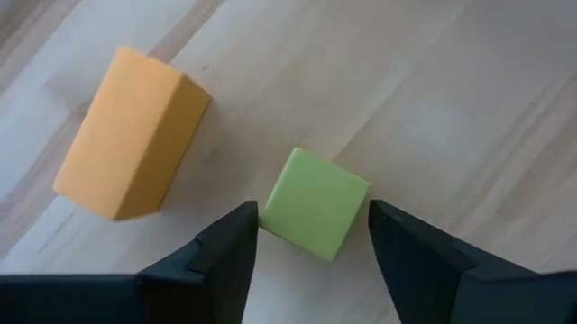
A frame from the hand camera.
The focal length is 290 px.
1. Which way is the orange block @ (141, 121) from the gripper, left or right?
left
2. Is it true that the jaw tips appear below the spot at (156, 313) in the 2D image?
no
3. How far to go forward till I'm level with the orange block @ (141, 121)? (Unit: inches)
about 0.3in
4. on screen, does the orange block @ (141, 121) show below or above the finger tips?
above
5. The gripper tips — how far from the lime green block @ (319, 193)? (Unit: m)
about 0.016m
